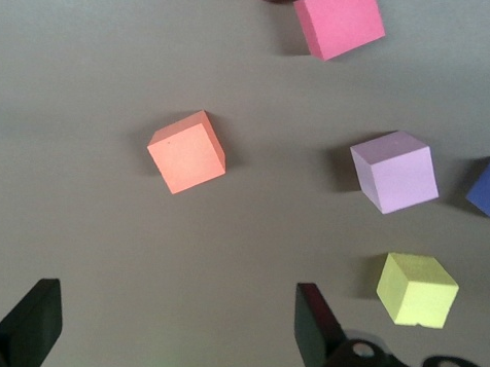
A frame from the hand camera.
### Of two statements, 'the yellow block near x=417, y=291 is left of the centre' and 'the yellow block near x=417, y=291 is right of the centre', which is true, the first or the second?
the second

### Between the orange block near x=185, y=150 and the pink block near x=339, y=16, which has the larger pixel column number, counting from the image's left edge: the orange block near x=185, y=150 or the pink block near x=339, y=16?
the pink block

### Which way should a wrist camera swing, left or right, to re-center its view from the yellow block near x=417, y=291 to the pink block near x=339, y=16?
left

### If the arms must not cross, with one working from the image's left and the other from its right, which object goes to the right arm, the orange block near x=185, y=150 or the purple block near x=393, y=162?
the purple block

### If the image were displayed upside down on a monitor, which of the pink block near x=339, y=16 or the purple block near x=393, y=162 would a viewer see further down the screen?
the pink block

